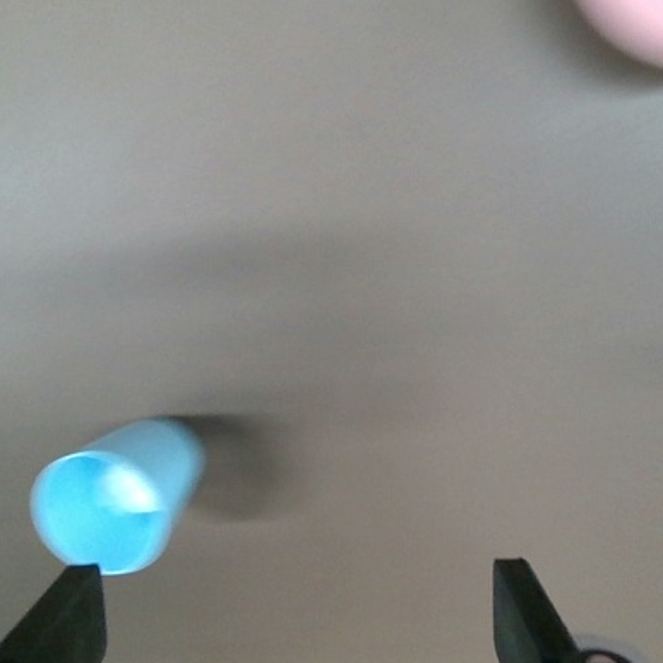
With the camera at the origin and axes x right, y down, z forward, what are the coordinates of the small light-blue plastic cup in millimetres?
-145, 107, 410
